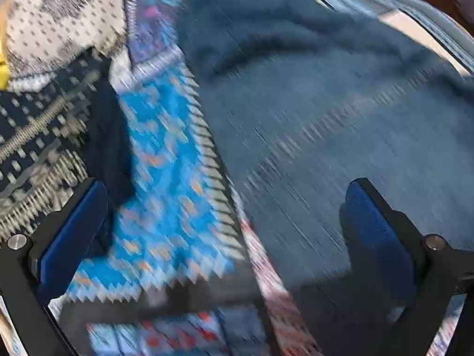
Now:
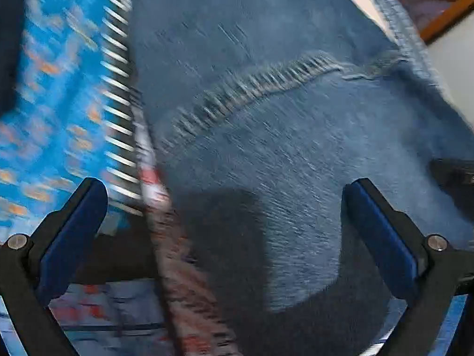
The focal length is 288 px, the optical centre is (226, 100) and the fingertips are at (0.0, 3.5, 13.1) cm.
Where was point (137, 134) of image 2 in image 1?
[232, 197]
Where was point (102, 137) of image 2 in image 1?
[205, 203]
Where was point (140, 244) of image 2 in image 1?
[246, 279]
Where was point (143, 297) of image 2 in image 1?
[249, 319]
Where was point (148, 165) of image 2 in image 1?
[243, 217]
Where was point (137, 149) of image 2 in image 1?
[233, 206]
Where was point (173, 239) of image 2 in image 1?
[270, 270]
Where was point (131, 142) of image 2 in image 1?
[228, 202]
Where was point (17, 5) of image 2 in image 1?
[116, 118]
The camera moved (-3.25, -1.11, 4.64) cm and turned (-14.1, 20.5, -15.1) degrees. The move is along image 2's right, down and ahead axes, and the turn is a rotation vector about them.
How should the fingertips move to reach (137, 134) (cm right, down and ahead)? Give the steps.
In image 1: (232, 197)
Lens distortion: too large to triangulate
Depth by eye ≈ 17.2 cm
Right of the camera ≈ -5.5 cm
Down from the camera ≈ 2.1 cm
Offset = (right, down, depth) − fingertips = (-5.5, 2.1, 17.2) − (0.0, 3.5, 13.1) = (-5.5, -1.4, 4.1) cm
Between the fingers? no
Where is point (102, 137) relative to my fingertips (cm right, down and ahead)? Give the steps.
In image 1: (205, 203)
Lens distortion: too large to triangulate
Depth by eye ≈ 16.8 cm
Right of the camera ≈ -7.8 cm
Down from the camera ≈ 2.3 cm
Offset = (right, down, depth) − fingertips = (-7.8, 2.3, 16.8) − (0.0, 3.5, 13.1) = (-7.8, -1.2, 3.7) cm
Between the fingers? no
